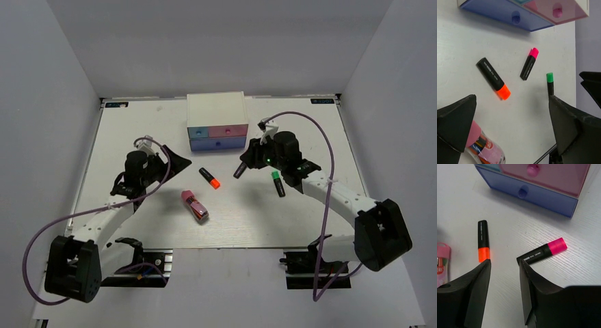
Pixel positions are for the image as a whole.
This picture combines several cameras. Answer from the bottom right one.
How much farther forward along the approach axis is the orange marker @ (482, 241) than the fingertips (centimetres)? 13
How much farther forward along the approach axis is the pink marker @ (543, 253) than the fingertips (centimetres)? 8
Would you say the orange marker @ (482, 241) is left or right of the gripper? left
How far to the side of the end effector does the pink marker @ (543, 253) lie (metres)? right: 0.07
